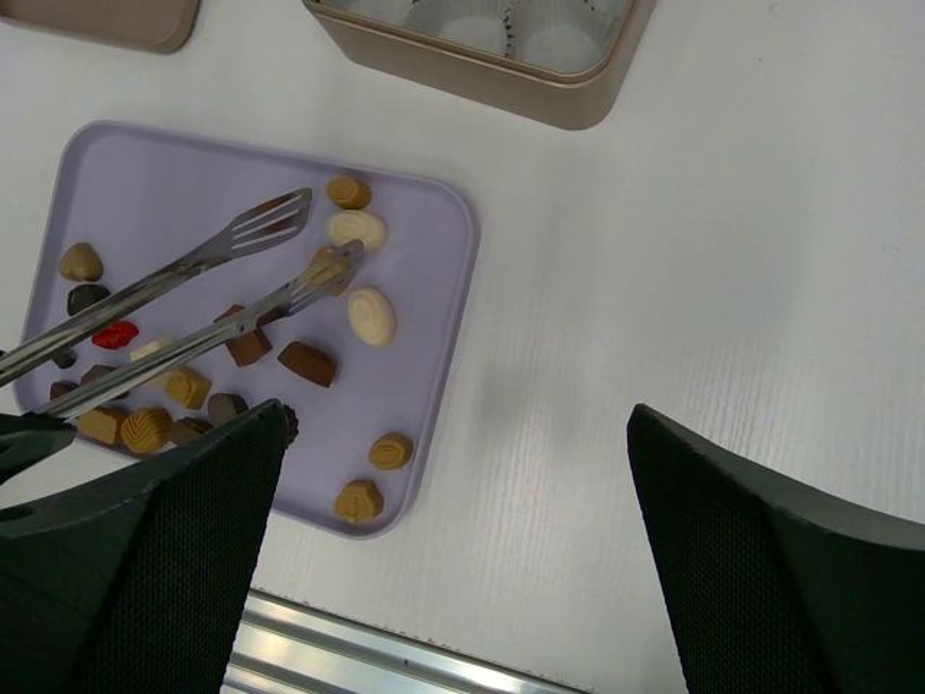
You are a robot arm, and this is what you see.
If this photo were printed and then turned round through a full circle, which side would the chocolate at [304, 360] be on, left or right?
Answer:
Left.
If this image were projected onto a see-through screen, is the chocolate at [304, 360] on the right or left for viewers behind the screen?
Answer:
Right.
